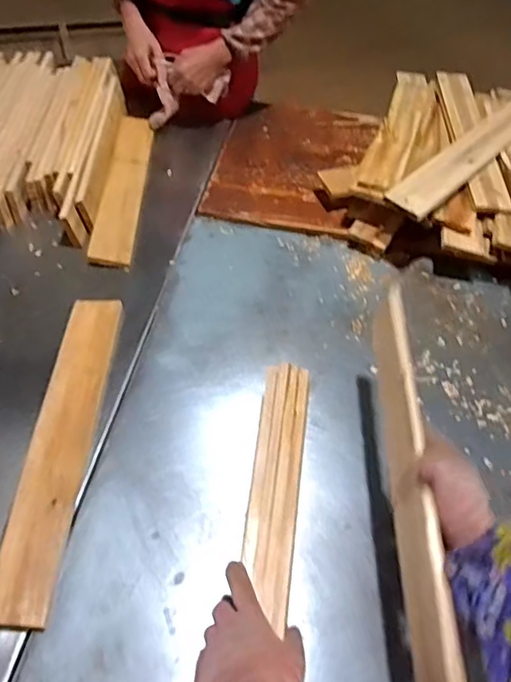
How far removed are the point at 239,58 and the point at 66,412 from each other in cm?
83.9

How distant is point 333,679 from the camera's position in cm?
64.5

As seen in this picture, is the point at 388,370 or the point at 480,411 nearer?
the point at 388,370

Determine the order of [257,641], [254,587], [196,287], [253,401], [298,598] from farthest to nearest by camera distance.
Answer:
[196,287], [253,401], [298,598], [254,587], [257,641]

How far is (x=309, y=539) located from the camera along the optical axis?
0.73 metres

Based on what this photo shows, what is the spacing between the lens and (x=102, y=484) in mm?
752

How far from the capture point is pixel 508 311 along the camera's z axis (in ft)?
3.28

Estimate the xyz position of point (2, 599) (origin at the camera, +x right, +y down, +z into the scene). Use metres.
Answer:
(-0.289, 0.294, 0.656)

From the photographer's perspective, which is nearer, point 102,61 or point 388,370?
point 388,370

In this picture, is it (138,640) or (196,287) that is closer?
(138,640)

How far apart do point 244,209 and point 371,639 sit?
78.1cm

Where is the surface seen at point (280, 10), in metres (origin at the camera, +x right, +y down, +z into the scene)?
(0.052, -0.692, 1.086)

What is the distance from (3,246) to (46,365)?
0.967ft

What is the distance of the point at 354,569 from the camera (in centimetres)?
71.9

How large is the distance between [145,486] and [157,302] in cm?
32.6

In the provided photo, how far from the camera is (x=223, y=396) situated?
0.86 meters

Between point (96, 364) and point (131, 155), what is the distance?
21.36 inches

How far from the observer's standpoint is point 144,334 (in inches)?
35.98

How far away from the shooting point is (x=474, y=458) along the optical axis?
82.2 cm

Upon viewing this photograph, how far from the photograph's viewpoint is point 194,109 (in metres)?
1.28

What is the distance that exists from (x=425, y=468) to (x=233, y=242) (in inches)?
24.23

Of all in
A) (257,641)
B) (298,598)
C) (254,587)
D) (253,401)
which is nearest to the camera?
(257,641)

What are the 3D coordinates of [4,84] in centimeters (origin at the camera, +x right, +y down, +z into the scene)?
(-56.7, -58.0, 120.1)
